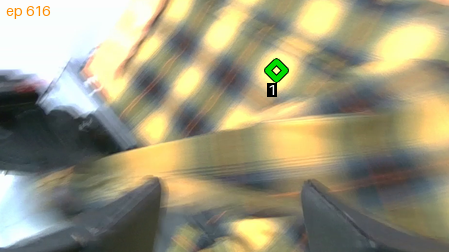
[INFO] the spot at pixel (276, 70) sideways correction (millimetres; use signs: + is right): 66
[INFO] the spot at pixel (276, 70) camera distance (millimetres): 472
